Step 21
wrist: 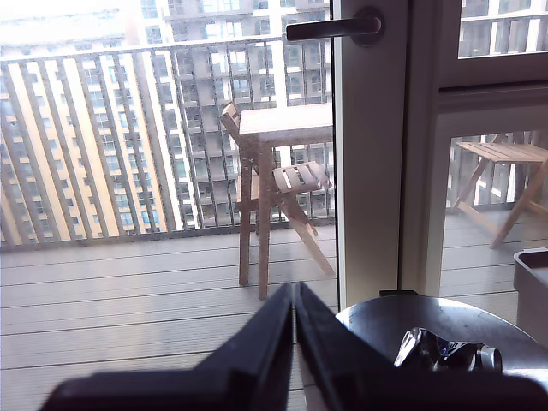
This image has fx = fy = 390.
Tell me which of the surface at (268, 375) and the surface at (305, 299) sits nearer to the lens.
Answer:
the surface at (268, 375)
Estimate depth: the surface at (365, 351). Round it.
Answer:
9 cm
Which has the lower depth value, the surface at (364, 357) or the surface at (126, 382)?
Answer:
the surface at (126, 382)
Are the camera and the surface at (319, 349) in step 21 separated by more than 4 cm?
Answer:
yes
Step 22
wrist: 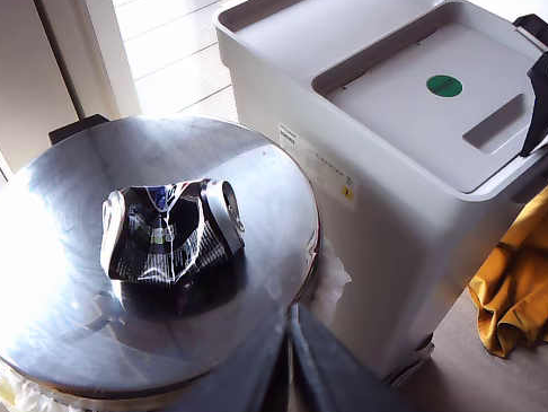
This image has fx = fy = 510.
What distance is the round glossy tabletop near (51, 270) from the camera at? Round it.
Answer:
40 cm
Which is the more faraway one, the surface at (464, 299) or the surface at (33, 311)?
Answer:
the surface at (464, 299)
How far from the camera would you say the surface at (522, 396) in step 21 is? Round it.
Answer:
5 cm
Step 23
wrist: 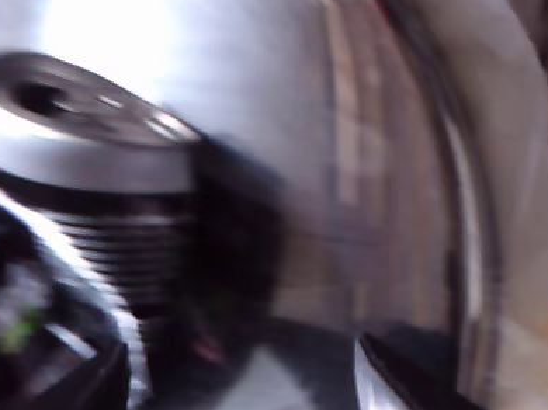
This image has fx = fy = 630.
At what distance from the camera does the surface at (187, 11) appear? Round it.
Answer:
18 cm
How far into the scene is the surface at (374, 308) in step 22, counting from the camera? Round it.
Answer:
65 cm
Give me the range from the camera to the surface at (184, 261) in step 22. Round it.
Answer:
37 cm
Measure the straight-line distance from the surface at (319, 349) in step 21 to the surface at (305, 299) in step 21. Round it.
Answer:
3 cm
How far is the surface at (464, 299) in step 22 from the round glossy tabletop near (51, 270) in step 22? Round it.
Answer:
94 cm
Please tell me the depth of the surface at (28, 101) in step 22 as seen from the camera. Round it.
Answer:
58 cm
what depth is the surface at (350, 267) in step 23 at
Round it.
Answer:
15 cm
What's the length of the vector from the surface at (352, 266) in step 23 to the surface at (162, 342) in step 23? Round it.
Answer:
5 cm
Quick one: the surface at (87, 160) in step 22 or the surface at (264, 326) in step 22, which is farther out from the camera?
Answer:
the surface at (87, 160) in step 22
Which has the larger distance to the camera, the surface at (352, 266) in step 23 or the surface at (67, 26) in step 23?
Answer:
the surface at (67, 26) in step 23
